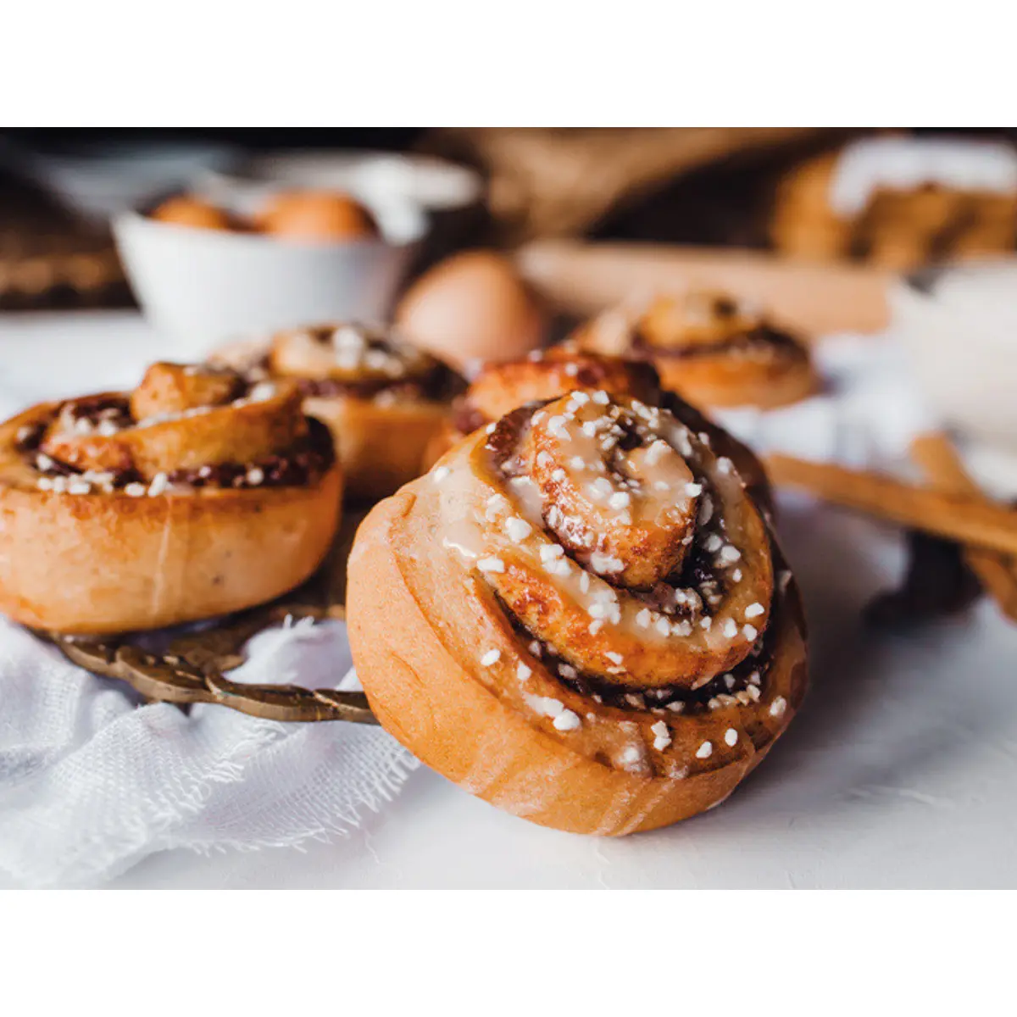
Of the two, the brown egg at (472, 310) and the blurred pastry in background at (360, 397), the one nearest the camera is the blurred pastry in background.
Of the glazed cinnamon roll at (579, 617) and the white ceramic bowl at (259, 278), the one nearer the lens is the glazed cinnamon roll.
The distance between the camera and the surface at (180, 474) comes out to 14.5 inches.
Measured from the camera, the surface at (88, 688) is 14.0 inches away.
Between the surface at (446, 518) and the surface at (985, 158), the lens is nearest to the surface at (446, 518).
